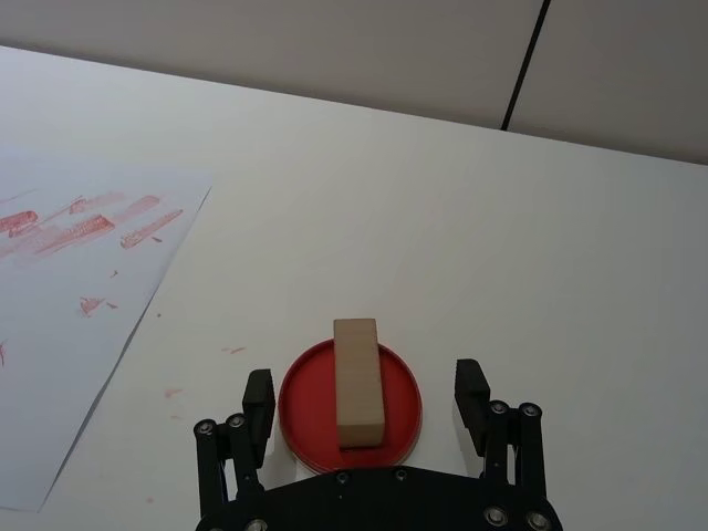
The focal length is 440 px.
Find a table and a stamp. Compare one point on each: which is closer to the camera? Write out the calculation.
Table: pixel (575, 245), depth ≈ 26.2 cm
Stamp: pixel (356, 366), depth ≈ 17.5 cm
Depths: 17.5 < 26.2
Closer to the camera: stamp
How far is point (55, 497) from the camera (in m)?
0.180
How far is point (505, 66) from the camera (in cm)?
29.7
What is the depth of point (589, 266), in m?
0.253
